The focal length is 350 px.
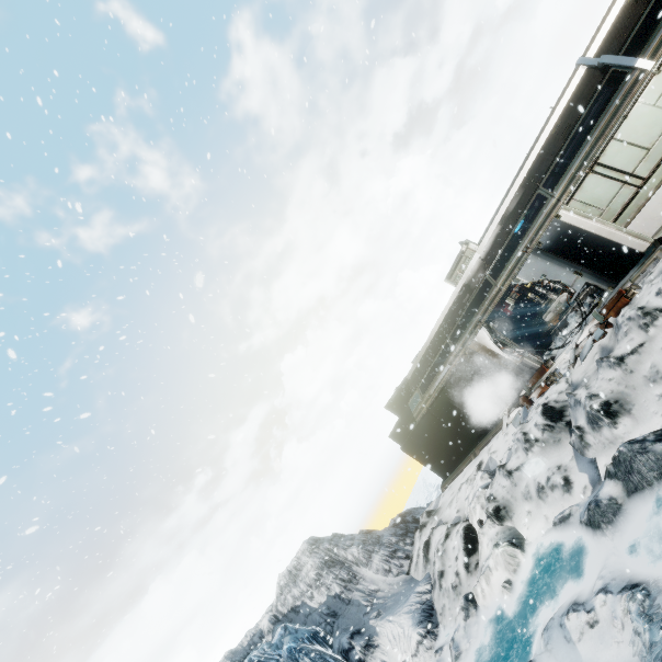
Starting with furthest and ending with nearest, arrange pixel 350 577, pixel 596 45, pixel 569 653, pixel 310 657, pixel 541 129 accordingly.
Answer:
pixel 350 577 > pixel 541 129 > pixel 310 657 > pixel 596 45 > pixel 569 653

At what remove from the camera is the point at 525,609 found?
359 inches

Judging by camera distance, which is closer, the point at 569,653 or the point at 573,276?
the point at 569,653

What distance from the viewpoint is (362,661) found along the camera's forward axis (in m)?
13.8

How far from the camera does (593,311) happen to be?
12.2 metres

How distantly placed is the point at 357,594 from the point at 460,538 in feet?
24.9

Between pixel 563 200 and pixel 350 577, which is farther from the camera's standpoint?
pixel 350 577

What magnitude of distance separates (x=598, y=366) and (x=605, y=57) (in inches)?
351

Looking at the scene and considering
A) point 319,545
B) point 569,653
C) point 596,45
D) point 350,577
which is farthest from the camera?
point 319,545

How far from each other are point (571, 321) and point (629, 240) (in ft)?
11.1

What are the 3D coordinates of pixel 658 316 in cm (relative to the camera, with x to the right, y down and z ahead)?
(785, -36, 857)

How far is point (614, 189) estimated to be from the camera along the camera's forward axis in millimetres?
10559

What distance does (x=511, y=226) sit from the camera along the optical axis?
1432 centimetres

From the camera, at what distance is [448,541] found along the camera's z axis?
13.5 meters

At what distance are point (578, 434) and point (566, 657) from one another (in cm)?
492

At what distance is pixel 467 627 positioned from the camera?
1053 cm

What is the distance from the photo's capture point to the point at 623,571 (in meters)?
6.71

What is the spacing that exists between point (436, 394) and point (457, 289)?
207 inches

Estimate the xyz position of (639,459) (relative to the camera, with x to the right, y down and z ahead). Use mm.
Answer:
(6244, 2599, 7270)

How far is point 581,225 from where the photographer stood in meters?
11.5

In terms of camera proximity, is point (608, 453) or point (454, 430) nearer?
point (608, 453)

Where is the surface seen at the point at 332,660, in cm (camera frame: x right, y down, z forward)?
(7, 1317, 1425)

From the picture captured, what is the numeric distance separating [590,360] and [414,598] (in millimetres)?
11239
